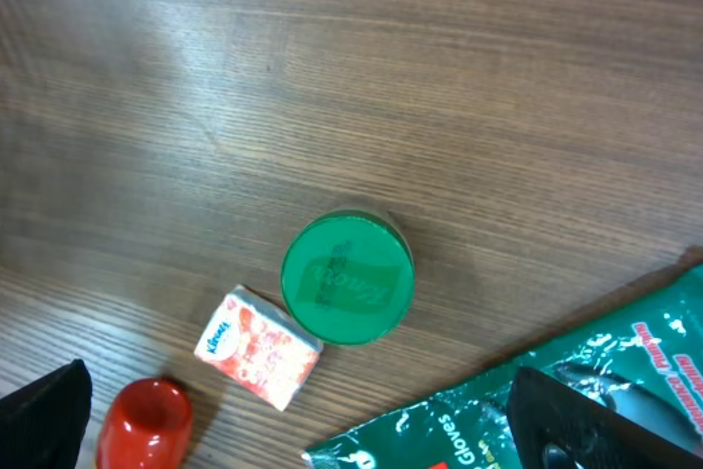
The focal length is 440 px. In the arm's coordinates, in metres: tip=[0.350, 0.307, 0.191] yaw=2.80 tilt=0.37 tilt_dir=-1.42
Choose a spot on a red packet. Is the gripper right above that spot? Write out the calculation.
Red packet: at (257, 346)
Where the gripper would land: (344, 273)
Error right in the image: about -0.062 m
Error up in the image: about -0.064 m
Image right, in the arm's axes = (cos(yaw), sin(yaw)) = (cos(2.80), sin(2.80)) = (-0.942, 0.335)
Image up, in the arm's axes = (-sin(yaw), cos(yaw)) = (-0.335, -0.942)
Move = error right * image right + error up * image up = -0.062 * (-0.942, 0.335) + (-0.064) * (-0.335, -0.942) = (0.080, 0.040) m
Target = tip + move = (0.350, 0.307) + (0.080, 0.040) = (0.430, 0.347) m
Length of the move = sqrt(0.080^2 + 0.040^2) = 0.089 m
Lined up (within 0.02 m)? 0.089 >= 0.02, so no
